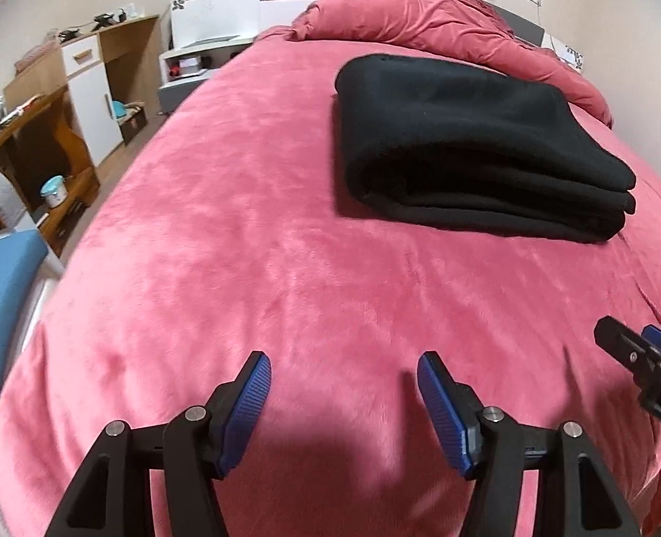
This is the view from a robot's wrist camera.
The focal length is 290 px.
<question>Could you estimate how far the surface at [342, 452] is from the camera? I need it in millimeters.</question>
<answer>Estimated at 108mm.</answer>
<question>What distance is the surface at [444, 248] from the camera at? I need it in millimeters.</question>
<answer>I'd say 183mm.</answer>
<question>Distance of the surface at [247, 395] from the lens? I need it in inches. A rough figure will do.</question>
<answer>Roughly 3in from the viewpoint.</answer>
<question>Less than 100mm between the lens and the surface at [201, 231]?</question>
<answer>No.</answer>
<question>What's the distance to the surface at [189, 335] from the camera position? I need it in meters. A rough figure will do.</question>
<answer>I'd estimate 0.14m.</answer>
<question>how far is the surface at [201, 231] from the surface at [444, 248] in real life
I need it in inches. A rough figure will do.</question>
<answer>The distance is about 7in.</answer>
